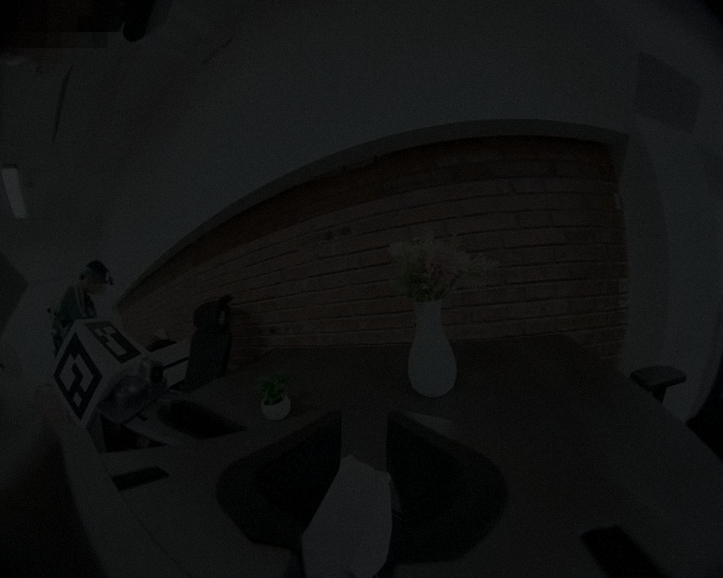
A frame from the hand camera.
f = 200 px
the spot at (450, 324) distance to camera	63.2 cm.
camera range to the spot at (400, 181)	64.3 cm.
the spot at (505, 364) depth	41.9 cm.
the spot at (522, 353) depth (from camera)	44.5 cm.
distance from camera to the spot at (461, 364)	47.4 cm.
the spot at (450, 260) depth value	30.7 cm.
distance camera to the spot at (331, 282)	76.1 cm.
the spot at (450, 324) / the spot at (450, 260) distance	39.6 cm.
